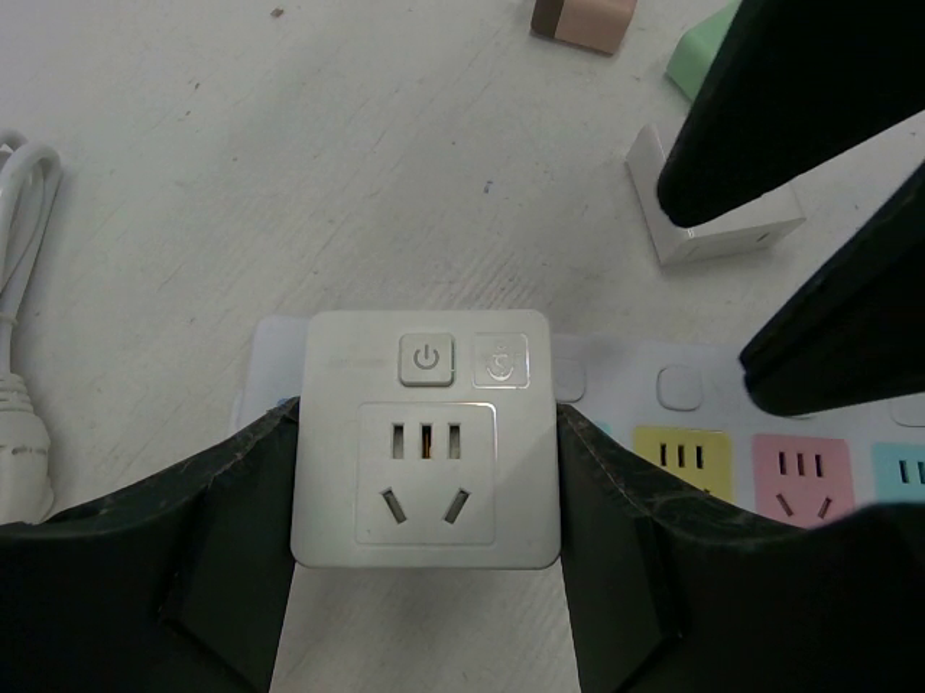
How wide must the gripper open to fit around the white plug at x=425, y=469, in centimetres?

Something like 5.7 centimetres.

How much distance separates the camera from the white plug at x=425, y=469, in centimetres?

Estimated at 12.5 centimetres.

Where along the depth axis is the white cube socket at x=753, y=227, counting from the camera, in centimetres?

22.7 centimetres or so.

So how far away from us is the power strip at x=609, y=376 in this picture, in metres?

Somewhere near 0.207 metres.

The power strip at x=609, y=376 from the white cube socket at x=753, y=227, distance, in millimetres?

Roughly 90 millimetres.

